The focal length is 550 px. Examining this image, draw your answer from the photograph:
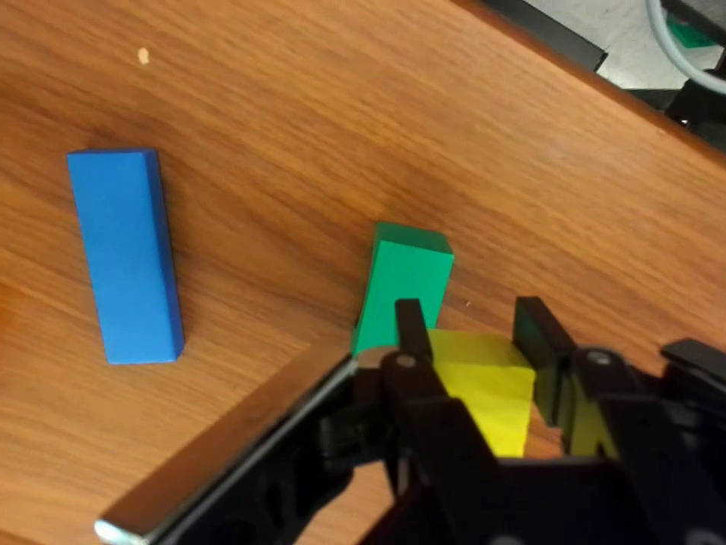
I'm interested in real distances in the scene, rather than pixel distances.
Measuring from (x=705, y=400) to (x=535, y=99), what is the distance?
0.148 metres

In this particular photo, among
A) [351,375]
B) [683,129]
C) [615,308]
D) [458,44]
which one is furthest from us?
[615,308]

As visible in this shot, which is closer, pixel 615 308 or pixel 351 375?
pixel 351 375

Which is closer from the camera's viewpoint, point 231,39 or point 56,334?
point 231,39

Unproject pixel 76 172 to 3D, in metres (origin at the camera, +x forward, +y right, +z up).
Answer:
(0.218, -0.110, 0.038)

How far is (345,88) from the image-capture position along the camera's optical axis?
0.222m

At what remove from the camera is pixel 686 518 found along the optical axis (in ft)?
0.235

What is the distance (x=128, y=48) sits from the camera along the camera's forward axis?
21.7 centimetres

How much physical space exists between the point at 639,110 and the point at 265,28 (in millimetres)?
155

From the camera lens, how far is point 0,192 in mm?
239

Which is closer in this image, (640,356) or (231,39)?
(231,39)

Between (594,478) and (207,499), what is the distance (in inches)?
2.44

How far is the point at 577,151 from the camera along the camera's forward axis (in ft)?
0.757

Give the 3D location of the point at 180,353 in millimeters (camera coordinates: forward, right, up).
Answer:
(254, -82, -36)

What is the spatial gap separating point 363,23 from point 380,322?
0.116m

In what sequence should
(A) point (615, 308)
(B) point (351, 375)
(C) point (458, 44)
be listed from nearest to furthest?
(B) point (351, 375), (C) point (458, 44), (A) point (615, 308)

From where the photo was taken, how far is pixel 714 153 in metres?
0.237

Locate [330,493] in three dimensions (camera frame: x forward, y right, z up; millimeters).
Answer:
(120, -7, -48)

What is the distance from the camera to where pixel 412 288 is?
219 millimetres

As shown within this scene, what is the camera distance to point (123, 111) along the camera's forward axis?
22.6 centimetres

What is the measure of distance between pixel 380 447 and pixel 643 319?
18.9 cm

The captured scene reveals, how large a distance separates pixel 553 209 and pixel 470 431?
0.169 metres

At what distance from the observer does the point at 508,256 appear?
0.811ft
